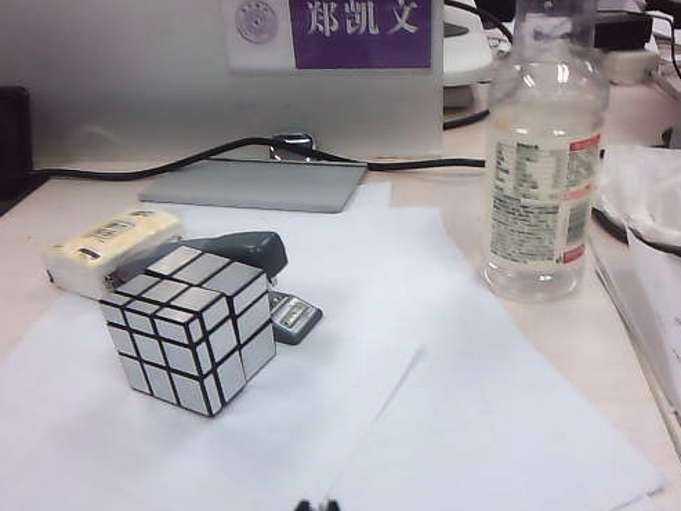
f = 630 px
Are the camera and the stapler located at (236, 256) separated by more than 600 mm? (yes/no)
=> No.
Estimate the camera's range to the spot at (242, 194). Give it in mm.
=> 533 mm.
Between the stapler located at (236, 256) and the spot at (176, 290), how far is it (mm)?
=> 46 mm.
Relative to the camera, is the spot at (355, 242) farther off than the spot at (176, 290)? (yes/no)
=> Yes.
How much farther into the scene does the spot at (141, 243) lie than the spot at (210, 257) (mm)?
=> 90 mm.
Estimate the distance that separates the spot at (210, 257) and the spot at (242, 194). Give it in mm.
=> 206 mm.
